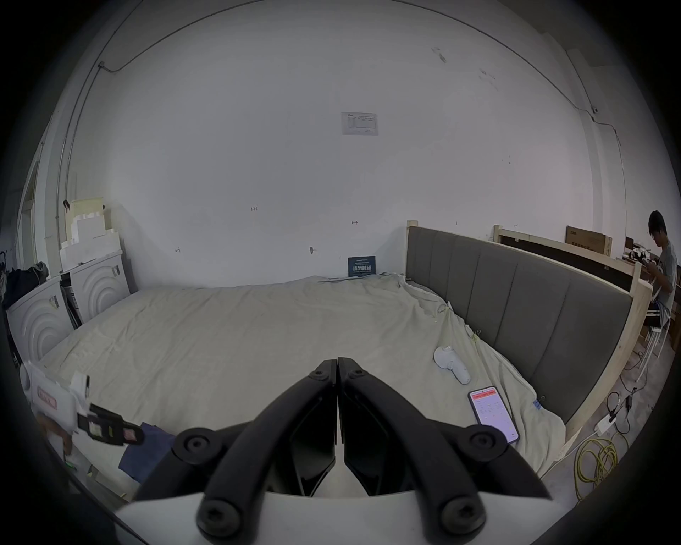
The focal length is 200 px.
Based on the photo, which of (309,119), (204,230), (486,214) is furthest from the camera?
(486,214)

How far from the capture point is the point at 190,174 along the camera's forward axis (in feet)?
3.25

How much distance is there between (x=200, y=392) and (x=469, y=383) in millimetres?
684

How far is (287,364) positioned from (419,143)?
55.38 inches

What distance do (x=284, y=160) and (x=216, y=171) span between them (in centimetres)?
45.3

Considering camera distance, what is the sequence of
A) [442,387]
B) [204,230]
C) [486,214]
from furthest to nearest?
[486,214], [204,230], [442,387]

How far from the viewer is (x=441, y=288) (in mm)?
774

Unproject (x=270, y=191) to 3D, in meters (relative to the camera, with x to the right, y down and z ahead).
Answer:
(-0.422, -0.488, 1.101)

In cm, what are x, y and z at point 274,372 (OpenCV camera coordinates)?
(-17.8, 26.7, 48.2)

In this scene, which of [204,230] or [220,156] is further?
[204,230]

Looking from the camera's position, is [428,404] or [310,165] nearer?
[428,404]

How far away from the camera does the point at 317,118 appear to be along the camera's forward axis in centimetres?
99.3

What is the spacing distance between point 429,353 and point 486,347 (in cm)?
17.1

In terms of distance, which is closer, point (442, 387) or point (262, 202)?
point (442, 387)

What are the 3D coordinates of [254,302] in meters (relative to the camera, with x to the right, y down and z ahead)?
(-0.417, 0.140, 0.911)

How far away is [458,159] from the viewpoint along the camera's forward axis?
1.12m

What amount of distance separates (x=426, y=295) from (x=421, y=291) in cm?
4.6

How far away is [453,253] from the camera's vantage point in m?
0.69

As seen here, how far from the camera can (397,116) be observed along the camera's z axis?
40.10 inches

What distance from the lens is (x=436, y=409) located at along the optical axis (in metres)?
0.34

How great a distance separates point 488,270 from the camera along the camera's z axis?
49.6 cm

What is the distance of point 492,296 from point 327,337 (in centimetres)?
52.5

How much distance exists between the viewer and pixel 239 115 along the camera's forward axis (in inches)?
36.20
